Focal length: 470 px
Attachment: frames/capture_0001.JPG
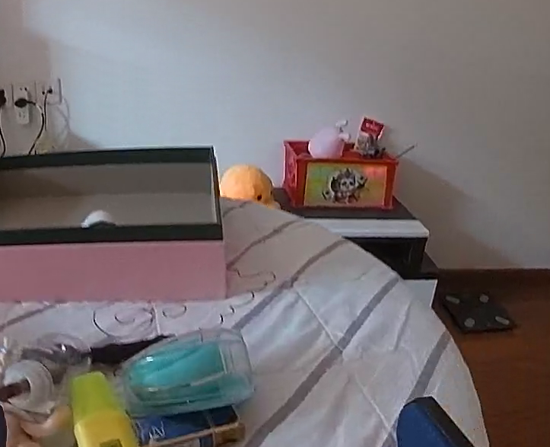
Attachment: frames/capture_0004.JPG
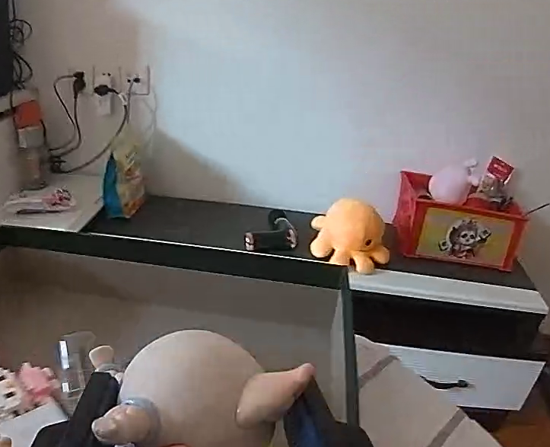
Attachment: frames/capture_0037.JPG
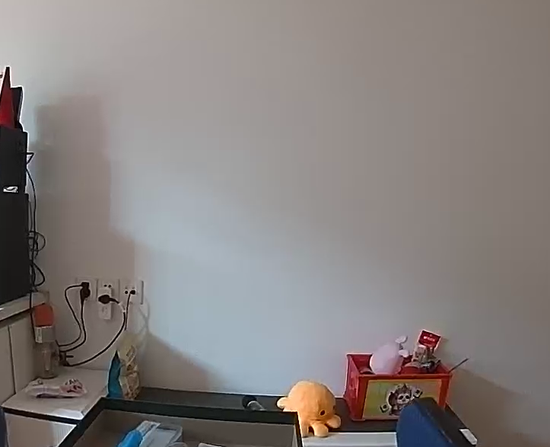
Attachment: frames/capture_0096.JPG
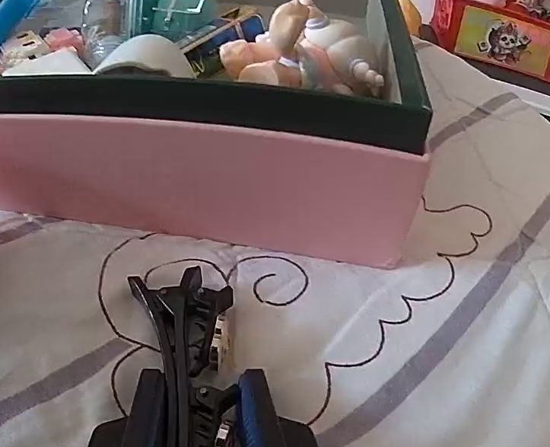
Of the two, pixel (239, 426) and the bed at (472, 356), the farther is the bed at (472, 356).
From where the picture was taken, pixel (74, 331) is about 12.7 centimetres away.
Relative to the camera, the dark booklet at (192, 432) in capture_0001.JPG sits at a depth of 20.3 centimetres.
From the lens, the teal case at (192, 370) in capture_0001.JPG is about 21.8 centimetres away.
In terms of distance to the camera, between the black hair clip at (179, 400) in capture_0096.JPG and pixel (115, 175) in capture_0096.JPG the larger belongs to pixel (115, 175) in capture_0096.JPG.
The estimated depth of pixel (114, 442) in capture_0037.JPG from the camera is 56.0 centimetres.
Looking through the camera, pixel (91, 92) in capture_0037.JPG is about 159.1 centimetres away.
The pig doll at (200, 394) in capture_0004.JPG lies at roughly 9.3 centimetres from the camera.
